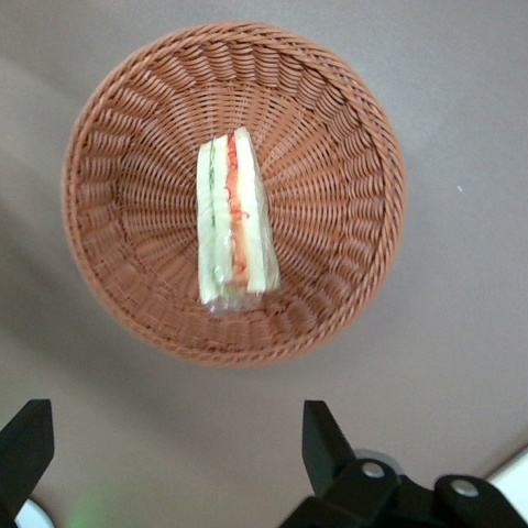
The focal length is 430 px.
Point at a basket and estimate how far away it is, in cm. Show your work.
Location: (112, 166)
Endpoints: (77, 121), (387, 265)
Size in the image = √((387 - 77)² + (265 - 121)²) = 342 px
Physical size ≈ 28.9 cm
Distance = focal length × physical size / size in the image = 430 × 28.9 / 342 = 36.3 cm
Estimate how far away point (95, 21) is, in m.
0.38
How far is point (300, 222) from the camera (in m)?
0.39
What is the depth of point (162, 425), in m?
0.51
